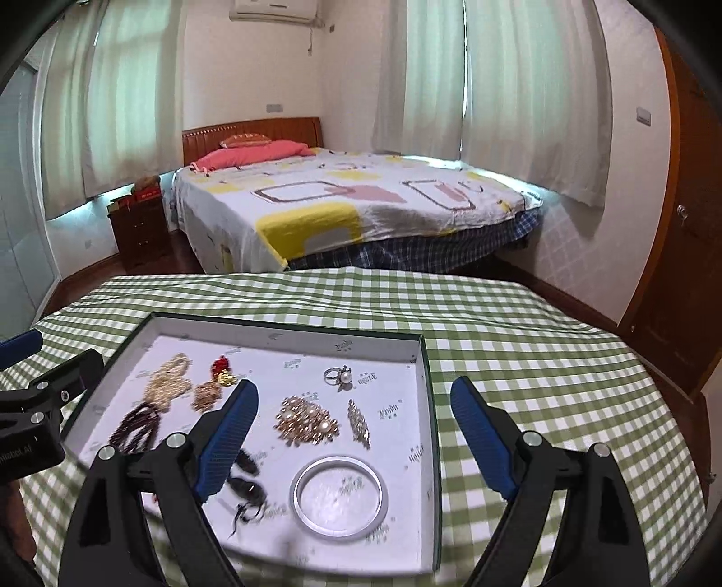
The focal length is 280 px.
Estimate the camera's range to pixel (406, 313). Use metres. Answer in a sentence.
Pixel (406, 313) lies at roughly 0.374m from the camera.

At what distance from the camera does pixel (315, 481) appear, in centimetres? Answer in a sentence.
Relative to the camera, pixel (315, 481) sits at a depth of 17.7cm.

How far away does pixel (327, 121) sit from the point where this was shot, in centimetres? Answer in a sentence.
The estimated depth of pixel (327, 121) from the camera is 229.7cm.

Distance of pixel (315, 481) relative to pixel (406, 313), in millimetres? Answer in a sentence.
The estimated distance from pixel (315, 481) to pixel (406, 313) is 254mm.

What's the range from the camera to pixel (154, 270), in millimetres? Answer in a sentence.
Measured from the camera, pixel (154, 270) is 1566mm away.

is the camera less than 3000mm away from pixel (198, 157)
yes

